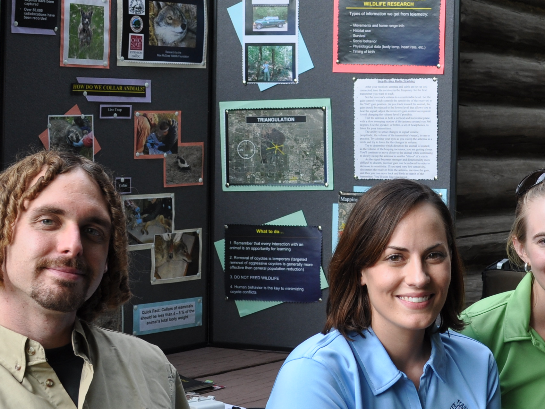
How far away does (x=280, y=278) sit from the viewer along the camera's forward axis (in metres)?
3.73

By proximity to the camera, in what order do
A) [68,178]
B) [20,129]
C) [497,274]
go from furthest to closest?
[497,274] → [20,129] → [68,178]

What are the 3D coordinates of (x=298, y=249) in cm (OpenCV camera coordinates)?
(10, 17, 369)

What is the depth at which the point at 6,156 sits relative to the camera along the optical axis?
333cm

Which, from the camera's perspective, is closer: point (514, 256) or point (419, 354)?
point (419, 354)

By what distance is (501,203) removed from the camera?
6.25 meters

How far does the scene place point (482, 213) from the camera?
6.13m

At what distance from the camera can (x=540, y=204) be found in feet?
7.76

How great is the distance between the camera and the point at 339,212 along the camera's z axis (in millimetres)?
3650

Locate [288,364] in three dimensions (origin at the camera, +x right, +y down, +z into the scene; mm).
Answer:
(37, 335, 2079)

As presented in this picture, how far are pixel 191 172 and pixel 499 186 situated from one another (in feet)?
9.94

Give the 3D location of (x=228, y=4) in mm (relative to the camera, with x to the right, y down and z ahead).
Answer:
(-160, -752, 3709)

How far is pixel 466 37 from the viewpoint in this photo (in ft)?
19.4

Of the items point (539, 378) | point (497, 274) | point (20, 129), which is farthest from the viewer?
point (497, 274)

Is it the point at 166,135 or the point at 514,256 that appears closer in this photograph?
the point at 514,256

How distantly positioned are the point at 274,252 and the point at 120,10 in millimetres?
1034

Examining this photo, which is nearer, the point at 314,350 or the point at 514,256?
the point at 314,350

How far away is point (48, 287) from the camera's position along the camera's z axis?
6.27 ft

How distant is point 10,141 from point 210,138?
75 cm

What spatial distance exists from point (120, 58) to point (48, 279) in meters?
1.73

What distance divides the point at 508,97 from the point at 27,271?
16.0ft

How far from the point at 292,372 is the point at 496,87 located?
448 centimetres

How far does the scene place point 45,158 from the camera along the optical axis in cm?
201
